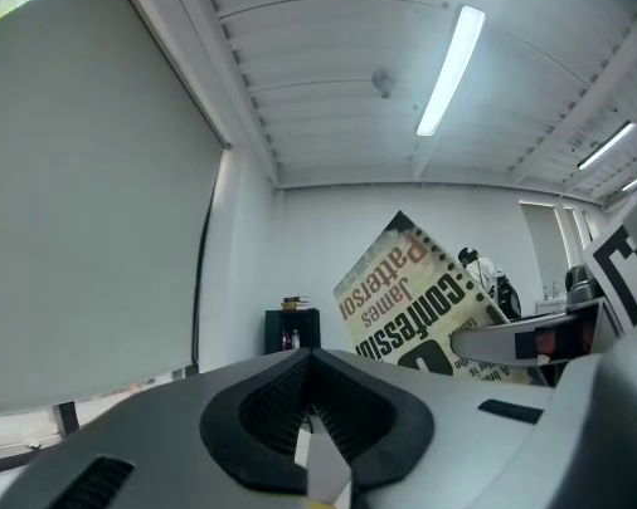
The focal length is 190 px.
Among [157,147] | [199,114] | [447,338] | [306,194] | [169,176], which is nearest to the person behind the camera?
[447,338]

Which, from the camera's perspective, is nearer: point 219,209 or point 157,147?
point 157,147

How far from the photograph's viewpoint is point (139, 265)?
804 mm

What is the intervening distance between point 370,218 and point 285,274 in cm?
141.5

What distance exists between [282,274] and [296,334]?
0.90 metres

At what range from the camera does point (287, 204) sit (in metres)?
2.75

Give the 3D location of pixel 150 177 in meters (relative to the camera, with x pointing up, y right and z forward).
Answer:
(0.464, -1.008, 0.863)

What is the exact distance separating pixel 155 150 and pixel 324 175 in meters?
2.18

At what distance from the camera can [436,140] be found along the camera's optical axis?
1845 millimetres

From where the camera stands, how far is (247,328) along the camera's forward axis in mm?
1551

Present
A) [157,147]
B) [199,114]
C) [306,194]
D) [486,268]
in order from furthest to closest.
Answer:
1. [306,194]
2. [486,268]
3. [199,114]
4. [157,147]

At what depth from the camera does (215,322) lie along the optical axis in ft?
4.08

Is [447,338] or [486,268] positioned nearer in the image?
[447,338]

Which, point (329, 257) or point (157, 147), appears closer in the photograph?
point (157, 147)

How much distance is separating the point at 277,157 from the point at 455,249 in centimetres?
281.7

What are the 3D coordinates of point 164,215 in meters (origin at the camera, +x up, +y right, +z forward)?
(0.252, -0.990, 1.002)

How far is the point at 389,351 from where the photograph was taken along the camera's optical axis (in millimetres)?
239

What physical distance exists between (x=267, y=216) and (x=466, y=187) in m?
3.21

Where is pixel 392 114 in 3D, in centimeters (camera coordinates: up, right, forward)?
(154.9, 82.8, 175.6)

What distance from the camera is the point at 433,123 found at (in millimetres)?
1420

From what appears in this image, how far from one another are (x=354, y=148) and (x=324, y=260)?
60.90 inches

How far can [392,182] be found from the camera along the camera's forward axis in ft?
9.00

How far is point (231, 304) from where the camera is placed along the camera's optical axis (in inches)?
51.94
